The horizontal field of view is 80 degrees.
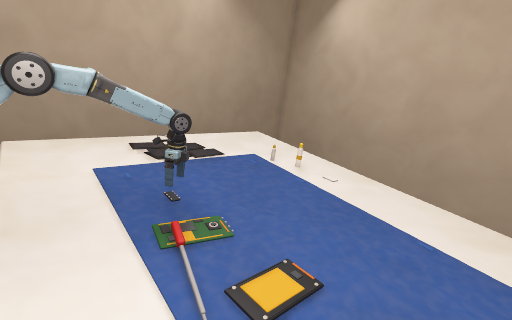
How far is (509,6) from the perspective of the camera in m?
2.100

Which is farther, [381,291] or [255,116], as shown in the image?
[255,116]

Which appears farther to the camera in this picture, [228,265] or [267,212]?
[267,212]

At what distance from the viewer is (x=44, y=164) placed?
151.2 centimetres

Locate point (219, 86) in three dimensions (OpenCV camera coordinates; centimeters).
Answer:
(-40.7, -82.0, 341.8)

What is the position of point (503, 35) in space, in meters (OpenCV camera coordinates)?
(1.728, -0.869, 2.140)

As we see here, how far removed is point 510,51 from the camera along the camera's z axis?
2.117 m

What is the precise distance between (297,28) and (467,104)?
6.889ft

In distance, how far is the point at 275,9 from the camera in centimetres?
352.5

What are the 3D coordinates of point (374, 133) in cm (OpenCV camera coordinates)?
(115.9, -25.9, 299.7)

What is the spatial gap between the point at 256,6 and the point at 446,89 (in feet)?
6.893

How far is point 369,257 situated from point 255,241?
0.405 m

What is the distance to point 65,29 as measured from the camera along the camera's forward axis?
244.7cm

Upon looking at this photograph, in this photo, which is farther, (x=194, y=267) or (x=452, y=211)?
(x=452, y=211)

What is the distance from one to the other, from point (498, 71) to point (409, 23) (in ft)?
2.694

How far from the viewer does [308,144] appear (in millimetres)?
3713

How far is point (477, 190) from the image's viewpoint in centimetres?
234.5

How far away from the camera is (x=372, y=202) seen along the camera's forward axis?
5.164 ft

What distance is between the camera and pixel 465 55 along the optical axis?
91.79 inches

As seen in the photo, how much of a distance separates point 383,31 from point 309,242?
8.114 ft

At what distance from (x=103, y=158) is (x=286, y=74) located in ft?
9.069

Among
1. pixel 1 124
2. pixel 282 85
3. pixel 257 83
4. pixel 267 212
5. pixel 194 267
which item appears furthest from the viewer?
pixel 282 85

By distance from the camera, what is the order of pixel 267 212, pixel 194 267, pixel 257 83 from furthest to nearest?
pixel 257 83
pixel 267 212
pixel 194 267
